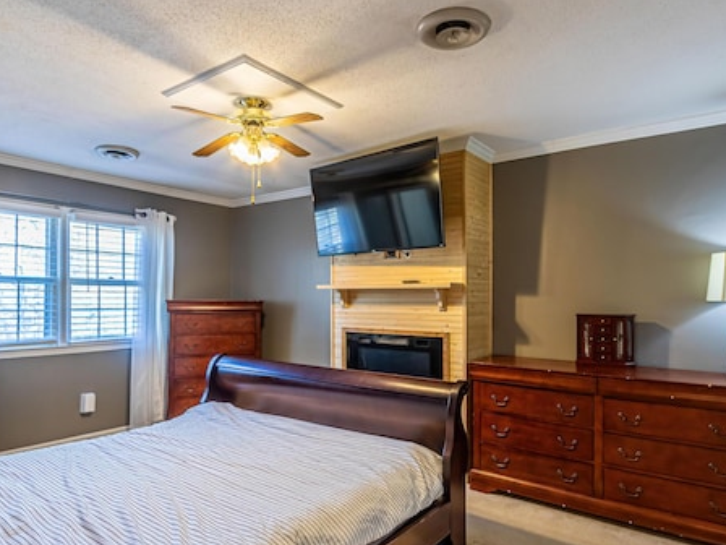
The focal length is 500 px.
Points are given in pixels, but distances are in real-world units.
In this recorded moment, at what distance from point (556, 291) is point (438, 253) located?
2.99ft

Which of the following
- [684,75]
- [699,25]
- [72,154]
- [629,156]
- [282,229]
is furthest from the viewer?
[282,229]

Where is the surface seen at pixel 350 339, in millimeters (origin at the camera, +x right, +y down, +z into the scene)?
(-106, 606, 4432)

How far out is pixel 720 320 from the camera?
3.03 m

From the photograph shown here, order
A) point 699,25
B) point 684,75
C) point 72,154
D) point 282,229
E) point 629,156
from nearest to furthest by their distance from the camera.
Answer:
1. point 699,25
2. point 684,75
3. point 629,156
4. point 72,154
5. point 282,229

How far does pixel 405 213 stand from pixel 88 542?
279cm

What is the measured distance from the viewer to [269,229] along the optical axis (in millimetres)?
5546

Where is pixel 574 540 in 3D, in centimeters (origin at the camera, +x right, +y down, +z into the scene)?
(117, 149, 267)

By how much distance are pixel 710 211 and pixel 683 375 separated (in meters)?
1.04

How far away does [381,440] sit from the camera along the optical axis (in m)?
2.52

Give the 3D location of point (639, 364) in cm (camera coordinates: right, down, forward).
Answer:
(185, 62, 328)

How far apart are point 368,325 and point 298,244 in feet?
4.64

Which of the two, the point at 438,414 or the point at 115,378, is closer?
the point at 438,414

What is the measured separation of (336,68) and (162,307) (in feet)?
10.8

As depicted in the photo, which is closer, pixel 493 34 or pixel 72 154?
pixel 493 34

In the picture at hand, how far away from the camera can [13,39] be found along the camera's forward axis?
2.32 meters

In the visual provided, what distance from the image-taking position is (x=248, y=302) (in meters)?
5.22

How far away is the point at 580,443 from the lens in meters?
2.98

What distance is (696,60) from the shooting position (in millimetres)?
2439

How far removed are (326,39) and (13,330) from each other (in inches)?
144

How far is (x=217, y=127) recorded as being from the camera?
3.46m

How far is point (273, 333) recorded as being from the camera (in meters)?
5.47

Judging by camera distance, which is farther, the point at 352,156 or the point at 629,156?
the point at 352,156
